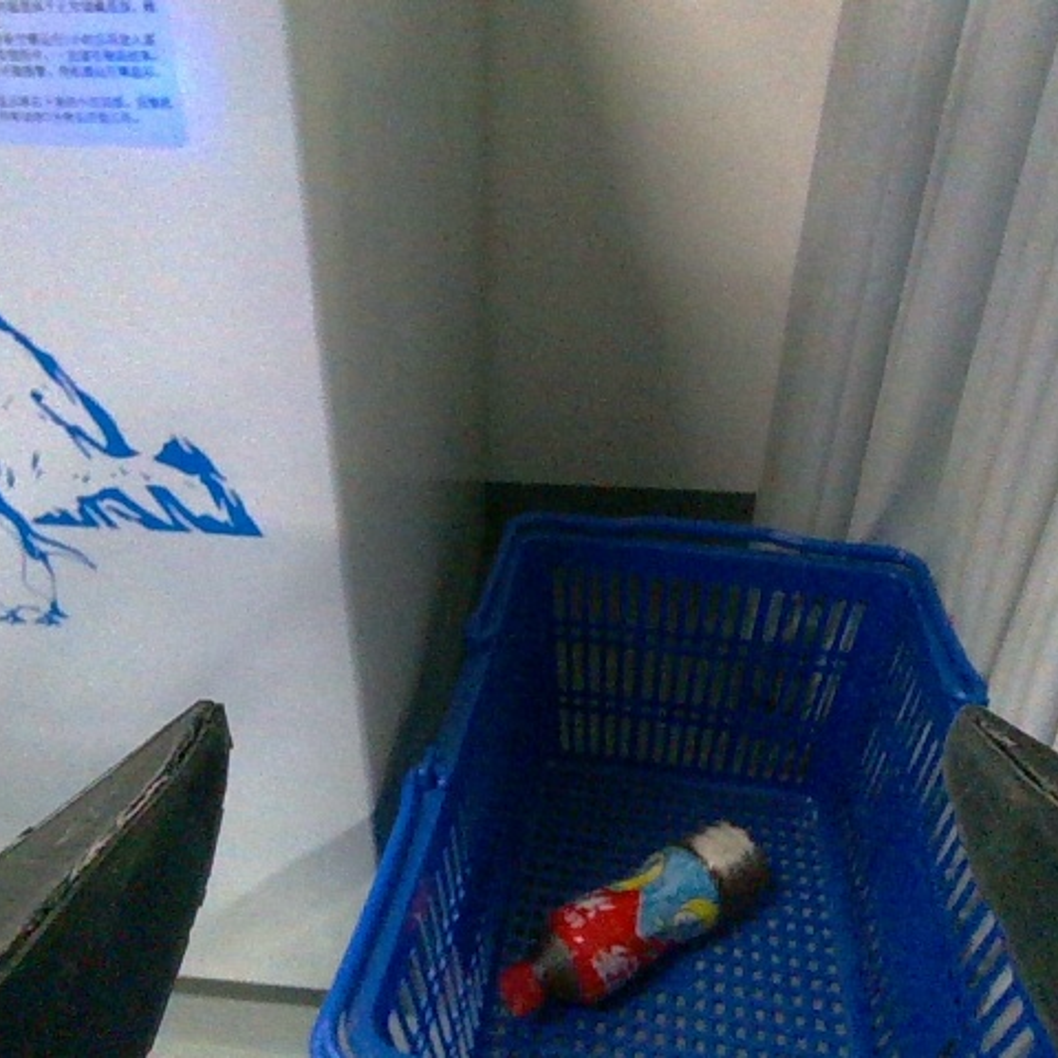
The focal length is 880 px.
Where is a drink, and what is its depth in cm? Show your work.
Pixel: (635, 920)
Endpoints: (503, 1000), (758, 847)
Size in pixels = sqrt((758 - 503)^2 + (1000 - 847)^2) = 297 px
True size: about 22.1 cm
Distance from the camera = focal length * true size / size in pixels = 880 * 22.1 / 297 = 65.5 cm
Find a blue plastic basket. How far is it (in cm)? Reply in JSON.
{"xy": [728, 640], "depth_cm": 71.3}
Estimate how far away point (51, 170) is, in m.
0.30
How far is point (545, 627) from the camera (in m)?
0.73
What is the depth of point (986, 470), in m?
0.52
